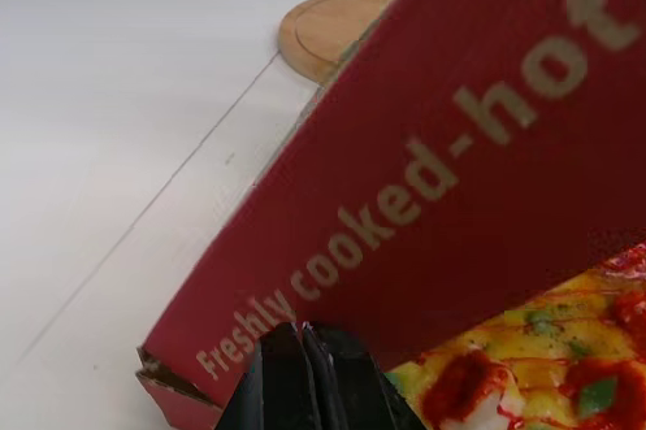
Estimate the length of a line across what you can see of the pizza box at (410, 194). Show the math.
Real size ≈ 4.7 cm
Opposite edges: (346, 66), (475, 324)
Size in pixels = √((475 − 346)² + (324 − 66)²) = 288 px
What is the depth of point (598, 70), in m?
0.060
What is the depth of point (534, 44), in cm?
6.2
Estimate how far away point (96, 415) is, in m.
0.195
